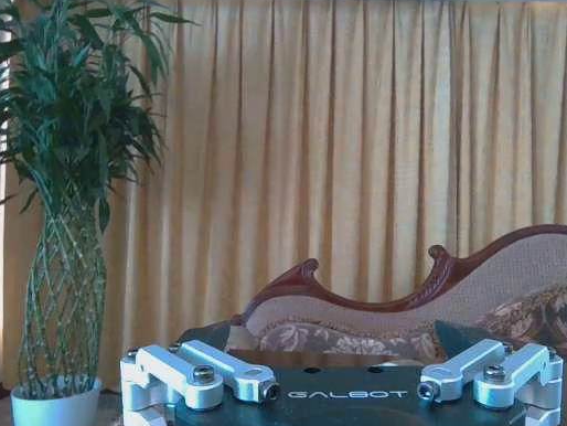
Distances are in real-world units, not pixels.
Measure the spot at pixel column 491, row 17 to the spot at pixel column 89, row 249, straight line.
7.9 feet

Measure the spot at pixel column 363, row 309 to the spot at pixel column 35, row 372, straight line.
4.5 feet

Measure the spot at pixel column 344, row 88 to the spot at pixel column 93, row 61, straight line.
4.2 feet

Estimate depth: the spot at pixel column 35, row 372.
5.9 feet

